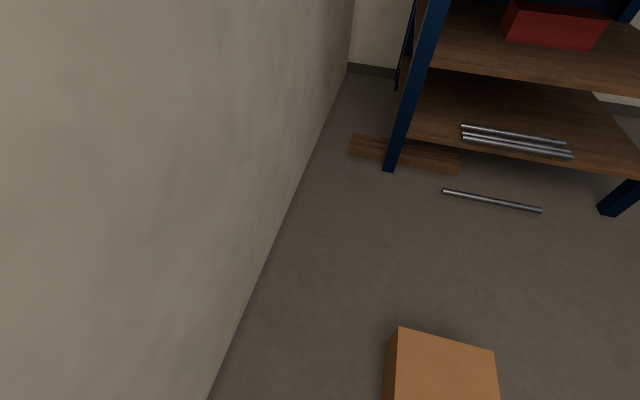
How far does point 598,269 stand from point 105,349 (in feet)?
8.245

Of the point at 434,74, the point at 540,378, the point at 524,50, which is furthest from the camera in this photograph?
the point at 434,74

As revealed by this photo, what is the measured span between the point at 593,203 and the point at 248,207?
8.493 feet

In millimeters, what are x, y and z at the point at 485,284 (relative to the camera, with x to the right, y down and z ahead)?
(982, 501, 1673)

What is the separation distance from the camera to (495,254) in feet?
5.959

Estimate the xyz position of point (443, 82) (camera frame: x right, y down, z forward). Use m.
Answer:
(1.119, -1.064, 2.554)

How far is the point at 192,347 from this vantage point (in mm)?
1002

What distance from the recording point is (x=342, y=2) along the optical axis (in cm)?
230.7

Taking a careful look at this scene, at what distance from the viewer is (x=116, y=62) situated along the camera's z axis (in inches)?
19.19

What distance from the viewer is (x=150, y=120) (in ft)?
1.934

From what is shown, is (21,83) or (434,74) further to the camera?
(434,74)

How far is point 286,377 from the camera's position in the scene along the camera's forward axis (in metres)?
1.311

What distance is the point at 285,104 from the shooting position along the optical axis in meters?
1.436

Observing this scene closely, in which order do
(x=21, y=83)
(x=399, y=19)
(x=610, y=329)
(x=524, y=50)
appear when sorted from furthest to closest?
(x=399, y=19) > (x=524, y=50) > (x=610, y=329) > (x=21, y=83)

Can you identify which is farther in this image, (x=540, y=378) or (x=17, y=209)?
(x=540, y=378)

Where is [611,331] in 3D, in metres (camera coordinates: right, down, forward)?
(1.578, 0.712, 1.526)

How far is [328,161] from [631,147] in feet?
7.162

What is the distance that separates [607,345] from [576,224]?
0.864 metres

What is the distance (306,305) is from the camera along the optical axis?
5.046 feet

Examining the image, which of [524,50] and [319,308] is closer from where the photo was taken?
[319,308]

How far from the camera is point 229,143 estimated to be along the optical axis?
3.103ft

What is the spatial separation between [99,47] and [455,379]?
4.794 ft

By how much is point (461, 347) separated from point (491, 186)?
1.486 metres
